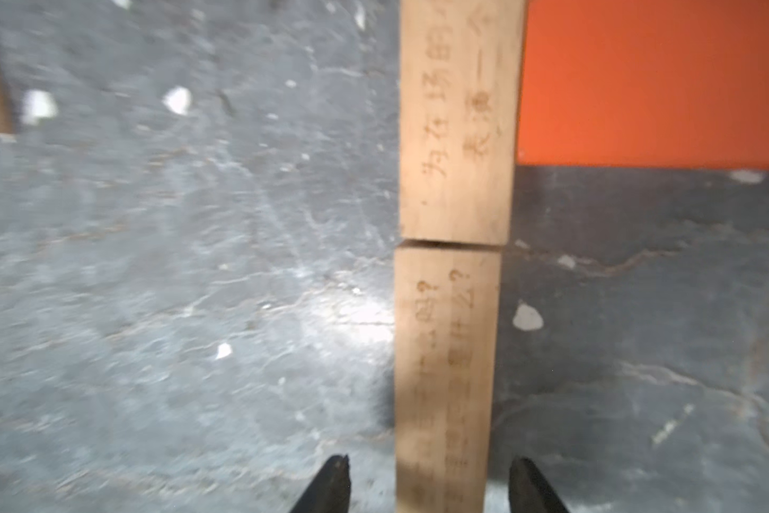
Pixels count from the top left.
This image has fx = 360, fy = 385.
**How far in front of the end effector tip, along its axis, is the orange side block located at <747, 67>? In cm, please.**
0.7 cm

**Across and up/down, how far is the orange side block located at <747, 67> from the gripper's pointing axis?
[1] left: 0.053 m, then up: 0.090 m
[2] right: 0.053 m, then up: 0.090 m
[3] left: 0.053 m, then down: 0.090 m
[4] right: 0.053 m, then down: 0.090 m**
[2] right: 0.053 m, then up: 0.090 m

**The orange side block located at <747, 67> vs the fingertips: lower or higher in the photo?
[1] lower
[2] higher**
[2] higher

